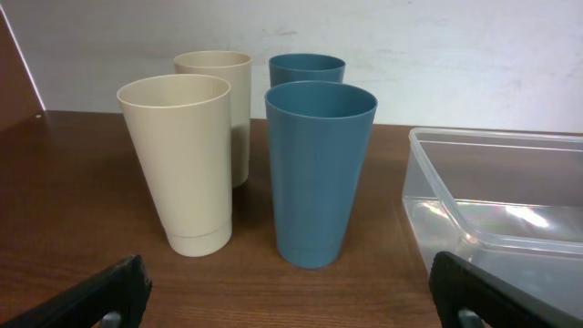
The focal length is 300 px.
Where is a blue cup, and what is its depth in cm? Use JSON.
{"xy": [324, 162], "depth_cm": 22.2}
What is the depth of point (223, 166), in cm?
26.8
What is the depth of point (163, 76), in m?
0.28
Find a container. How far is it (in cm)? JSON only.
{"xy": [493, 192], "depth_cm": 38.4}
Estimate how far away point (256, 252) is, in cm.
31.3
